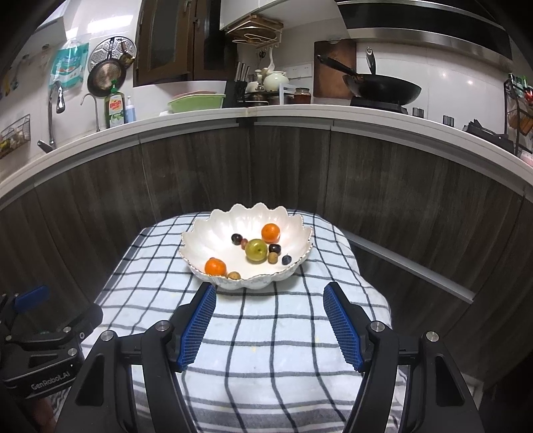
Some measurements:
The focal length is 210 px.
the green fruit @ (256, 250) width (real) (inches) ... 1.9
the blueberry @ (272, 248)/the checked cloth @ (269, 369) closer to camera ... checked cloth
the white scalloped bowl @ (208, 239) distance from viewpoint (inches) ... 19.3
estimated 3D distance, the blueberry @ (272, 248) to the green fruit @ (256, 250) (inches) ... 1.8
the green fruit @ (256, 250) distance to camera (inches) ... 16.6
